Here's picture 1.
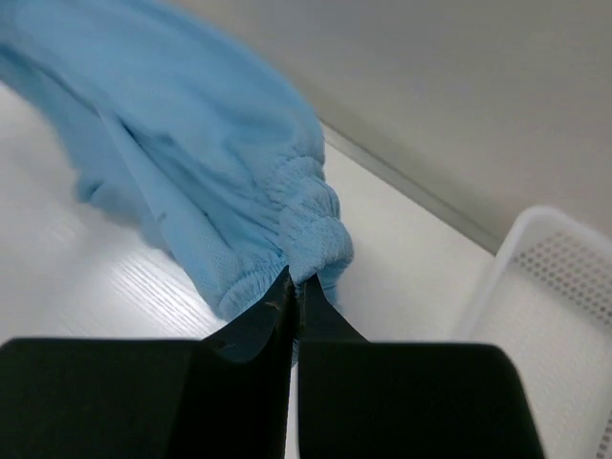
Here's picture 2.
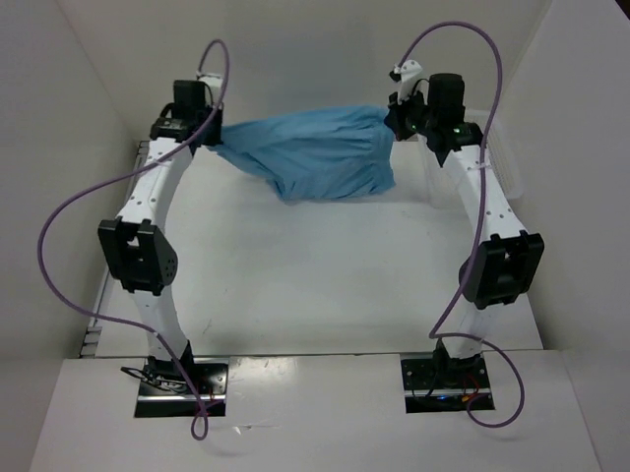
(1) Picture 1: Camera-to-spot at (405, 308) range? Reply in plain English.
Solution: The range from the camera to the spot at (405, 308) is 46.1 centimetres.
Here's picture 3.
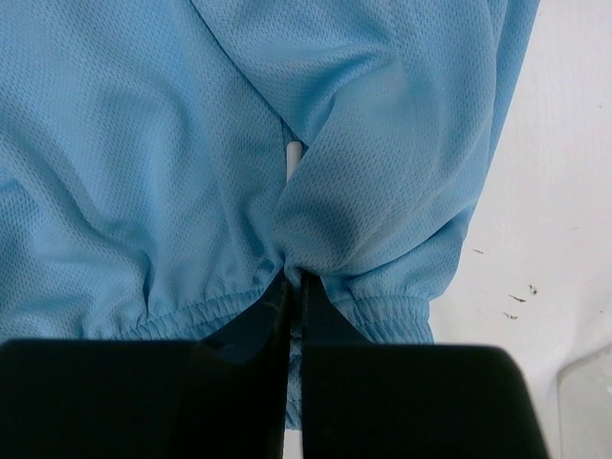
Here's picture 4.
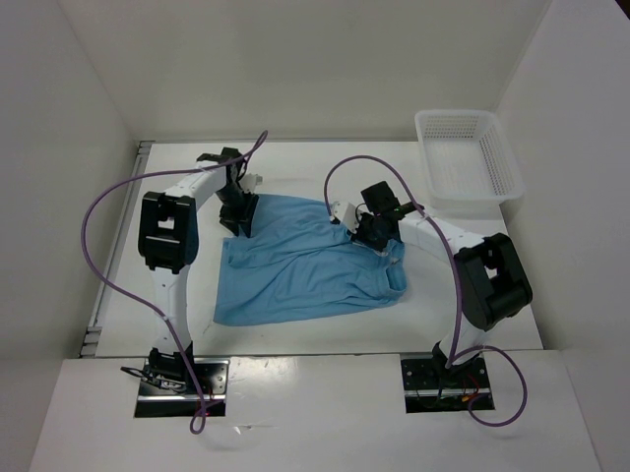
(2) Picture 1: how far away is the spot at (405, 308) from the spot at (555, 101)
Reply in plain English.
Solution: In the real scene, the spot at (555, 101) and the spot at (405, 308) are separated by 27.0 centimetres, point to point.
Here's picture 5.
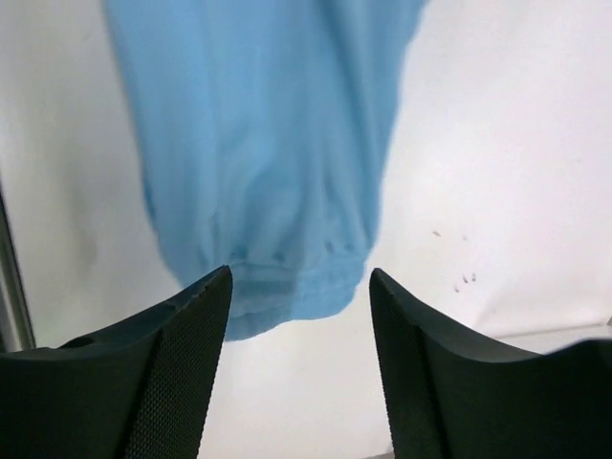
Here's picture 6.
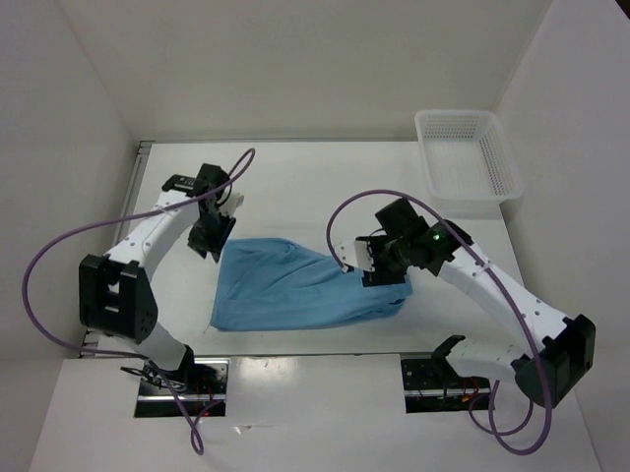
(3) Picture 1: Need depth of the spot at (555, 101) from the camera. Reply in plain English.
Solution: The z-distance from the camera to the spot at (555, 101) is 30.7 centimetres.
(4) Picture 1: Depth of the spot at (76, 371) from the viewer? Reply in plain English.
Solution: Measured from the camera, the spot at (76, 371) is 3.2 centimetres away.
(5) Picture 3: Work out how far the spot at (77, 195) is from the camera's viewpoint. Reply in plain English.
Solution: From where the picture was taken, the spot at (77, 195) is about 15.2 centimetres away.
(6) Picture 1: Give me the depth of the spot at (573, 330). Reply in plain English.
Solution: The depth of the spot at (573, 330) is 46.9 centimetres.
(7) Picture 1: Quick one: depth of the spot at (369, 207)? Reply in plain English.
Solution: The spot at (369, 207) has a depth from the camera of 49.7 centimetres.
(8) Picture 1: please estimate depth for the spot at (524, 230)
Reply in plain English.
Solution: The distance from the camera to the spot at (524, 230) is 40.9 centimetres.
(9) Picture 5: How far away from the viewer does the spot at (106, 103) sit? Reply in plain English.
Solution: The spot at (106, 103) lies at roughly 23.2 centimetres from the camera.
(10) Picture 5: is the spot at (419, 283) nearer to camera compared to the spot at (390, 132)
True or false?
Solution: false
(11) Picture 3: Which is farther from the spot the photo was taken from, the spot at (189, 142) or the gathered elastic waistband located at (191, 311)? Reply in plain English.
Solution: For the spot at (189, 142) versus the gathered elastic waistband located at (191, 311), the deeper object is the gathered elastic waistband located at (191, 311).
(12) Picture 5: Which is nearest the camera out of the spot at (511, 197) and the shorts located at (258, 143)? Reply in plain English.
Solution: Looking at the spot at (511, 197) and the shorts located at (258, 143), the camera sits closer to the shorts located at (258, 143).
